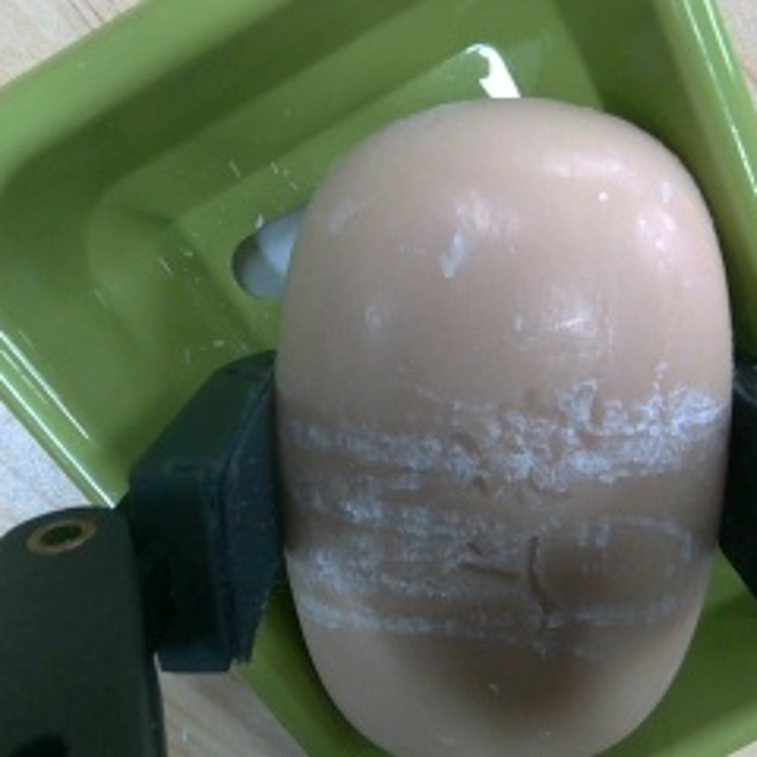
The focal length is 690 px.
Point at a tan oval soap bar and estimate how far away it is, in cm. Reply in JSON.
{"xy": [506, 357], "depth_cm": 6.7}
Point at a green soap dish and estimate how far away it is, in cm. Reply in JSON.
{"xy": [171, 134], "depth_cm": 9.3}
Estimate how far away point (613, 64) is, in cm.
9.5
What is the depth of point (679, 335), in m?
0.070
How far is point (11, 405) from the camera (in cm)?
8.7
